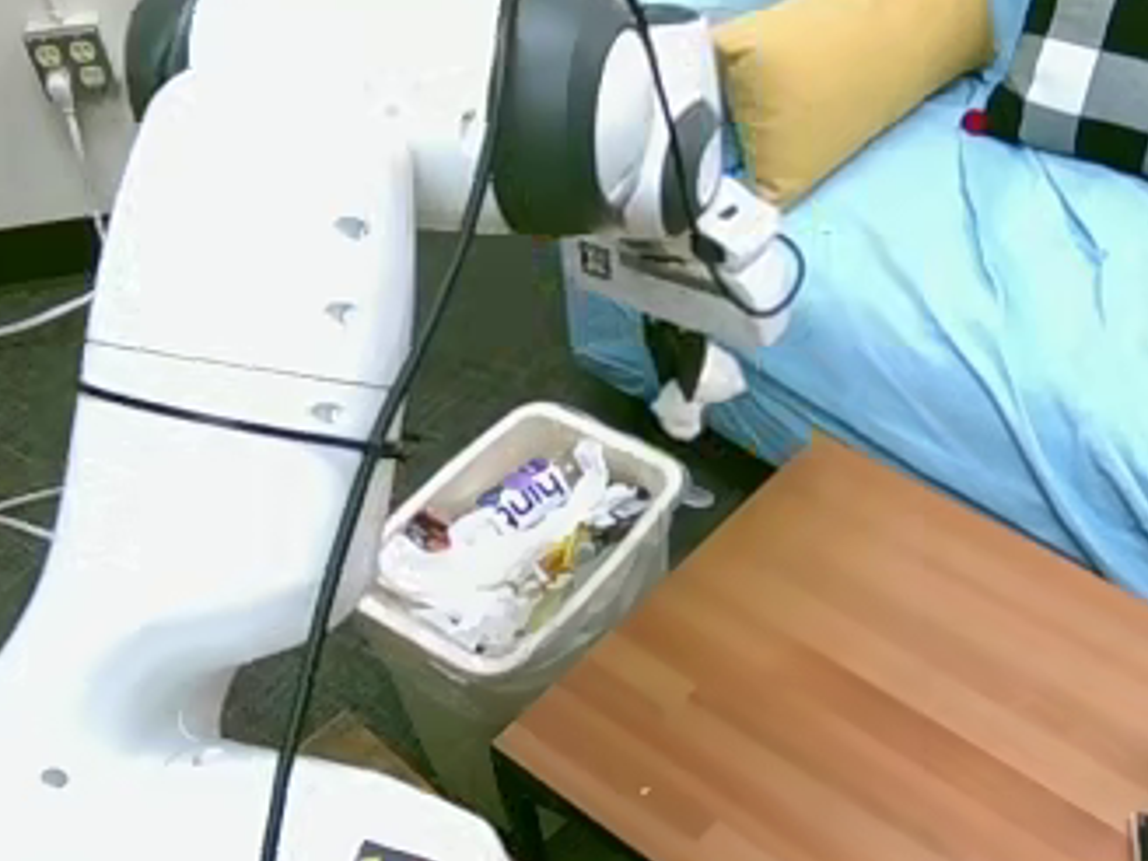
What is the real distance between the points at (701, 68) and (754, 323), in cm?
20.9
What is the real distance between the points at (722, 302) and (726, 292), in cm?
1.0
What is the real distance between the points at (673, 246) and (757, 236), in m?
0.07
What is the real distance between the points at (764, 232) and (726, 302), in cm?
7.2
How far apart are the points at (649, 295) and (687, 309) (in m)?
0.04
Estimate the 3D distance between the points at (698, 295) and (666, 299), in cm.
3.5
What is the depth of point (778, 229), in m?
1.03
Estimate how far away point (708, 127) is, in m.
0.91
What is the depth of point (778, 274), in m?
1.04
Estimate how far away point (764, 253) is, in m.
1.02
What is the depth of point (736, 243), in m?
1.01
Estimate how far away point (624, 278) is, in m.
1.13
